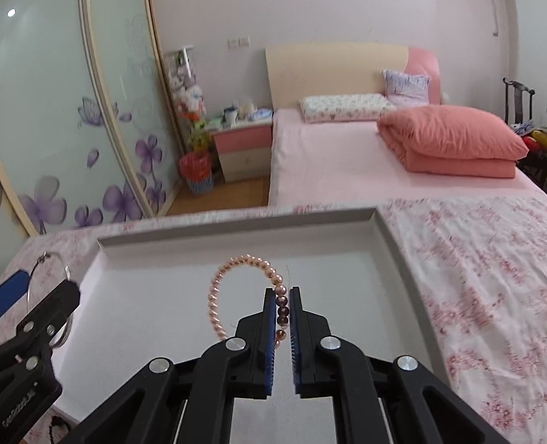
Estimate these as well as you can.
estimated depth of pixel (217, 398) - 0.048 meters
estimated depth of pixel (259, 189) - 1.830 meters
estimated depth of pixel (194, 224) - 0.246 meters
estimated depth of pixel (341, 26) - 1.471 meters
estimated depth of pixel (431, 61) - 1.472 meters
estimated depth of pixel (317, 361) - 0.067 meters
